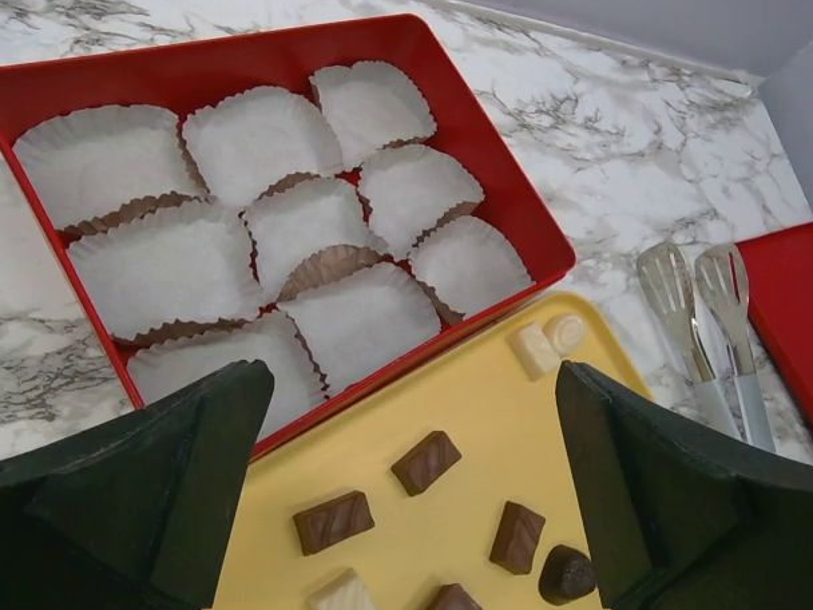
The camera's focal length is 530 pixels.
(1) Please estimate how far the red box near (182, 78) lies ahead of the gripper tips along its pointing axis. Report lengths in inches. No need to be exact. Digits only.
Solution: 8
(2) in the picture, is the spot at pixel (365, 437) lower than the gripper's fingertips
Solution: yes
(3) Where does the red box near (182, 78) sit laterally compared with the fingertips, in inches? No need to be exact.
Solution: left by 5
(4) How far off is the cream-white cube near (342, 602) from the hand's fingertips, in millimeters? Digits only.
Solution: 158
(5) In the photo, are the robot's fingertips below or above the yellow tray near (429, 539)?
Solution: above
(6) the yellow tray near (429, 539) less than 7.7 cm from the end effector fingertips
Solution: no
